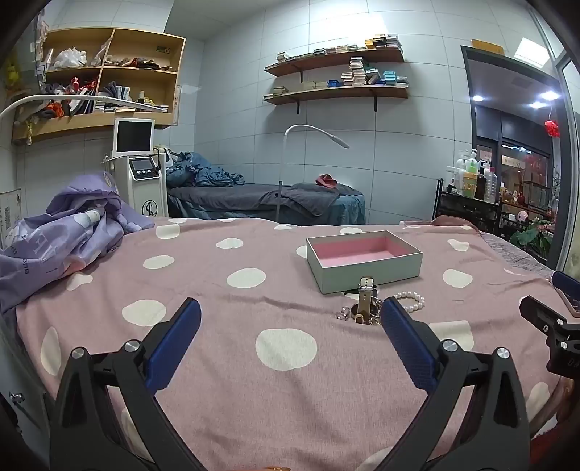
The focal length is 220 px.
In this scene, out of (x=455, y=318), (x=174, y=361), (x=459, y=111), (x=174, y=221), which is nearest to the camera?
(x=174, y=361)

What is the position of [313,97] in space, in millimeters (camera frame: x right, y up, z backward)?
(192, 1116, -1577)

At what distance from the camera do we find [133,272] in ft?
1.162

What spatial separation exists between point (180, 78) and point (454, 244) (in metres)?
3.299

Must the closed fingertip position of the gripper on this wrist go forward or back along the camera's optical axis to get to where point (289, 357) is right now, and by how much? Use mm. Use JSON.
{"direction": "forward", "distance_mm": 79}

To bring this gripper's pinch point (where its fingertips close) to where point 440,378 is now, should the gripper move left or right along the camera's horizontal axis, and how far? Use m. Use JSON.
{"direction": "right", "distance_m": 0.046}

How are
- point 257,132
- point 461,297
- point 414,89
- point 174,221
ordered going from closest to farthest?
1. point 461,297
2. point 174,221
3. point 414,89
4. point 257,132

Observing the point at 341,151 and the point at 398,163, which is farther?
the point at 341,151

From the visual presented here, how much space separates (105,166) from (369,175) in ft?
6.272

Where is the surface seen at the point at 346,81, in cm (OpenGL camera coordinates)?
(40.3, 108.2, -127.5)

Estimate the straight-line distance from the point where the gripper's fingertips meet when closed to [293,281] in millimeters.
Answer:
258

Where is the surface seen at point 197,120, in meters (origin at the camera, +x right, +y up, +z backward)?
(-1.238, 1.536, -2.548)

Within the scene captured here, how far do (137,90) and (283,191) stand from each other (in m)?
1.582

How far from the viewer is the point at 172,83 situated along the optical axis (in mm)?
1403

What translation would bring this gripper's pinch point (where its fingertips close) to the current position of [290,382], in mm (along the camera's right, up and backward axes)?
(1, -108, -49)

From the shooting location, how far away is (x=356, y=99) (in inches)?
56.28

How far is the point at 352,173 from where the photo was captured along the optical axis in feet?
5.290

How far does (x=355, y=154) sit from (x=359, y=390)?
1.642m

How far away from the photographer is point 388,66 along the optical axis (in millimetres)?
1197

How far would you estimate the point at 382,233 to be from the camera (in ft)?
1.625

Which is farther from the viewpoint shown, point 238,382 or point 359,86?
point 359,86

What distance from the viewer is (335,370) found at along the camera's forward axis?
19.0 centimetres

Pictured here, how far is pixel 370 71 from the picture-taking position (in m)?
1.156

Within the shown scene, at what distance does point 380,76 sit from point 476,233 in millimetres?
1303

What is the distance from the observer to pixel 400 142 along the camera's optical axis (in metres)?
1.340

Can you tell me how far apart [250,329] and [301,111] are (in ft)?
6.172
